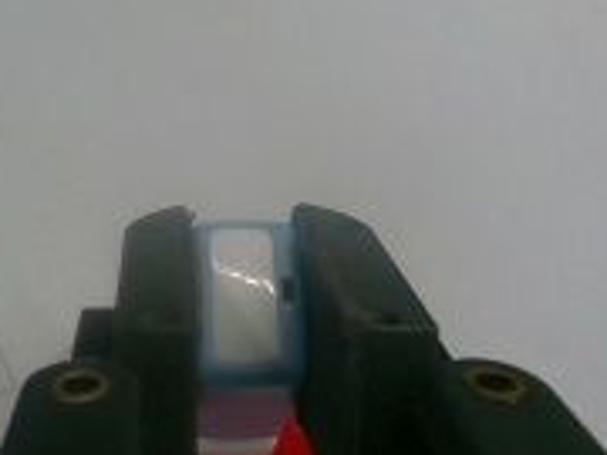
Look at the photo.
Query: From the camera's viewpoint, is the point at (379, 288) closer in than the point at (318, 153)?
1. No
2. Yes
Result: 2. Yes
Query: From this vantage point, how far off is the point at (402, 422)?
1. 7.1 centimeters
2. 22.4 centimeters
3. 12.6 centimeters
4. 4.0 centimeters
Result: 1. 7.1 centimeters
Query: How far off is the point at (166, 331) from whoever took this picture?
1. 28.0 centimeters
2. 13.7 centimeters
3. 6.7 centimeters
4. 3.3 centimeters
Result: 3. 6.7 centimeters
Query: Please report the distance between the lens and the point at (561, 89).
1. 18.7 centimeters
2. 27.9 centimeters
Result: 2. 27.9 centimeters
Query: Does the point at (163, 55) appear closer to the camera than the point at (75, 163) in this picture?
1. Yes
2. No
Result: 2. No
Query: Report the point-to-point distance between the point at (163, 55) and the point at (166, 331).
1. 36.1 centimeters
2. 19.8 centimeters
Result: 2. 19.8 centimeters
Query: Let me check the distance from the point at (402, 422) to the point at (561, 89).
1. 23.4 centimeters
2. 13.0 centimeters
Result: 1. 23.4 centimeters
